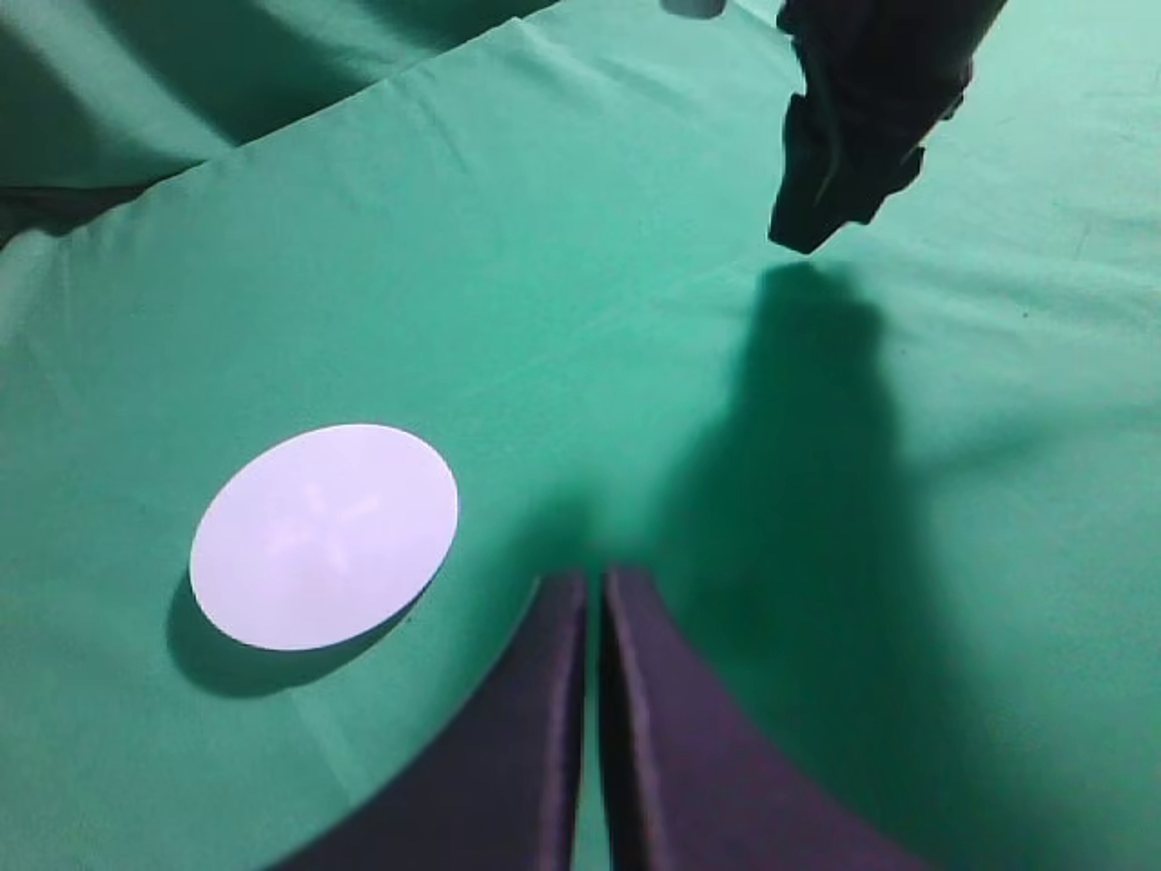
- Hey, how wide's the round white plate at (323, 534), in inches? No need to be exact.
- From the image, the width of the round white plate at (323, 534) is estimated at 5 in.
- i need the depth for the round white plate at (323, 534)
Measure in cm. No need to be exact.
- From the lens, the round white plate at (323, 534) is about 40 cm away.
